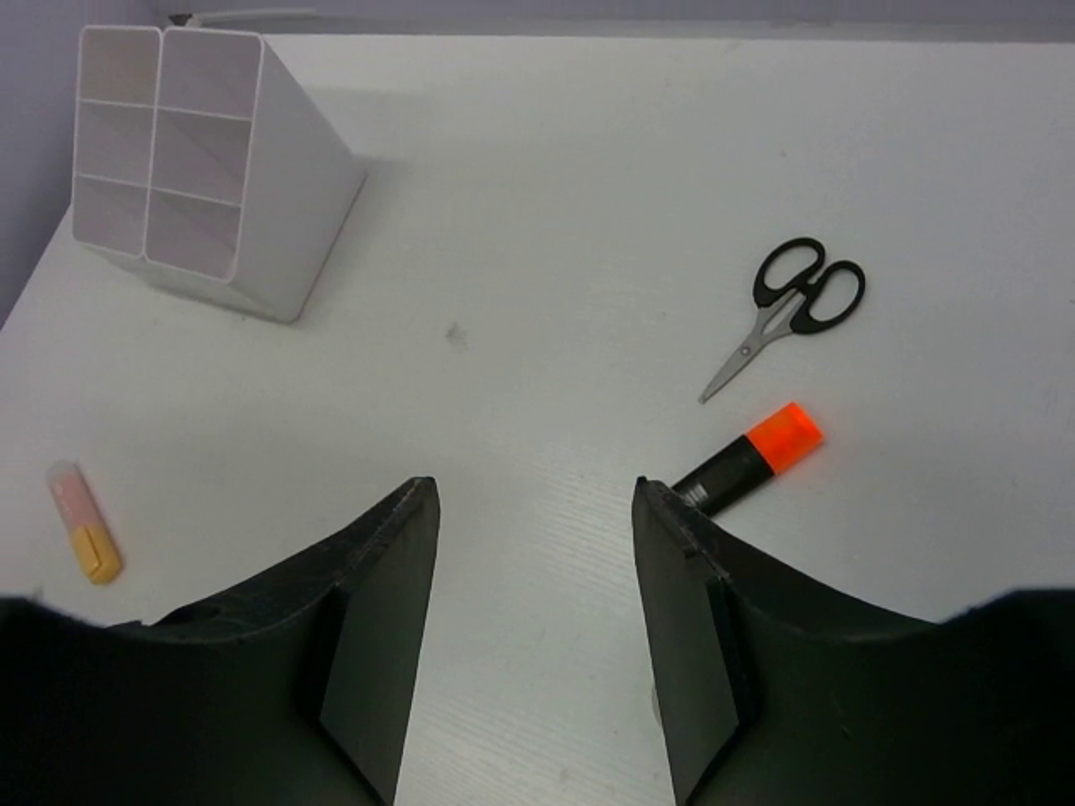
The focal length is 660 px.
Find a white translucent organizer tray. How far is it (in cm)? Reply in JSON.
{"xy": [219, 183], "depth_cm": 51.5}
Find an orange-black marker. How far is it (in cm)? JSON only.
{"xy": [790, 435], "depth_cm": 34.8}
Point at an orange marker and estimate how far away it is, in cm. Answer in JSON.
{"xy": [91, 541], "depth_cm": 48.6}
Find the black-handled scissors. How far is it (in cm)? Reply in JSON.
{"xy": [800, 293], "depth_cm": 38.4}
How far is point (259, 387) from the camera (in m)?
0.50
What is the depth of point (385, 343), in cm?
47.2
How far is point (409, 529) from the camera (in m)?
0.12
